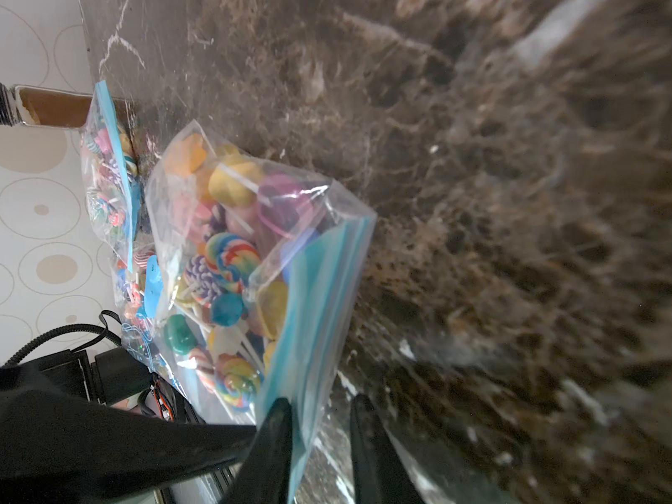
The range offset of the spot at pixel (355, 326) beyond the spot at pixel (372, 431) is 2.2 centimeters.
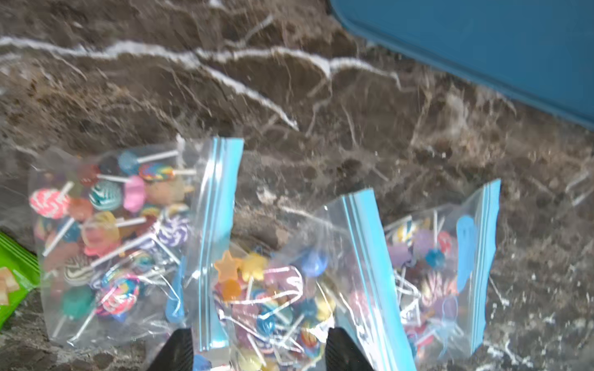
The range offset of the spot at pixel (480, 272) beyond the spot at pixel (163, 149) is 9.3 centimeters.
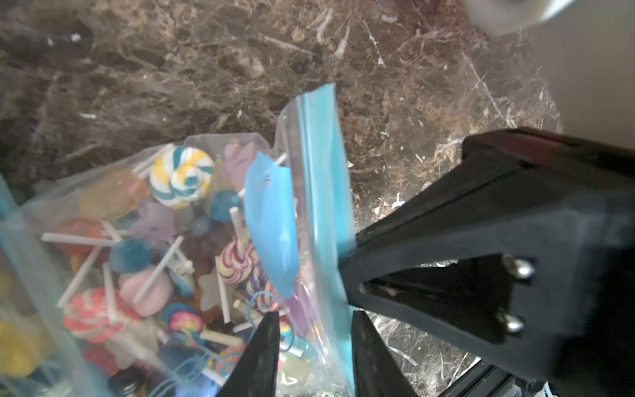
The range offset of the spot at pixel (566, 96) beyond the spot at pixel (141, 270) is 20.3 centimeters.
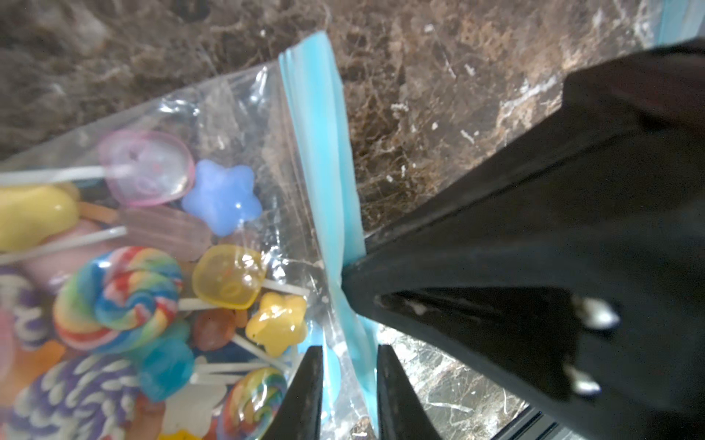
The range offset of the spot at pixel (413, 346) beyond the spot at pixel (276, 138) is 4.8 centimeters.
